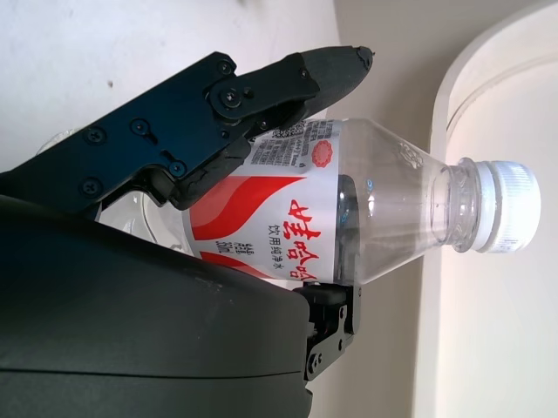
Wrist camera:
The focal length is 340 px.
**Camera distance of the spot at pixel (117, 286)?**
0.054 m.

**What depth does the camera see the spot at pixel (29, 46) at?**
0.190 m.

**Range to the spot at pixel (423, 364)?**
0.603 m.

